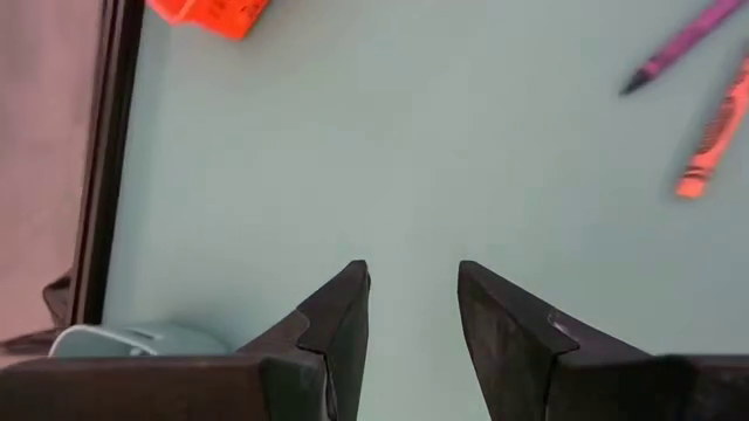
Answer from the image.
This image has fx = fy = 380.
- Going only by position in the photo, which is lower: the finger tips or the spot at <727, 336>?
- The spot at <727, 336> is lower in the photo.
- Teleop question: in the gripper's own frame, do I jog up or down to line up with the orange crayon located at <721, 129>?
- Move up.
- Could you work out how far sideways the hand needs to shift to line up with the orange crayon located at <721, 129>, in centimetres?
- Probably 16.4 centimetres to the right.
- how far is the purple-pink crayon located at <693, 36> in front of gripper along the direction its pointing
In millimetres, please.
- 123 millimetres.
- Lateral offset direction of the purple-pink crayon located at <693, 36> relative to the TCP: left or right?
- My answer: right.
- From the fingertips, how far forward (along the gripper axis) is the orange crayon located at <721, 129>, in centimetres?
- 9.8 centimetres from the fingertips.
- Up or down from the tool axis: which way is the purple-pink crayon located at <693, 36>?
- Move up.
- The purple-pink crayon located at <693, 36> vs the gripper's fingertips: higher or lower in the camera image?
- The purple-pink crayon located at <693, 36> is higher in the camera image.
